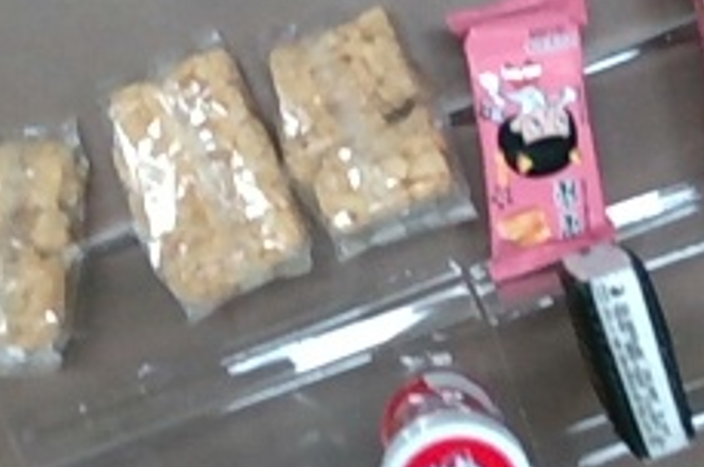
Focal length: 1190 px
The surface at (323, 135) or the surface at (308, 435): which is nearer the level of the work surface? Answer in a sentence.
The surface at (308, 435) is lower.
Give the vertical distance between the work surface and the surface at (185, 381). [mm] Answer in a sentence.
It's 0 mm up.
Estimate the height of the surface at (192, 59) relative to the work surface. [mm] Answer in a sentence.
Its height is 22 mm.
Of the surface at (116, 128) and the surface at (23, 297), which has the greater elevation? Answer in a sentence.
The surface at (23, 297) is higher.
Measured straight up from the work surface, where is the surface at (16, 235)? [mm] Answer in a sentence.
It's 38 mm up.
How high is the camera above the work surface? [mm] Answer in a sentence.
The camera is at 572 mm.
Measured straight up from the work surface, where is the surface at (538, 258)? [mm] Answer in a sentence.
Its height is 53 mm.
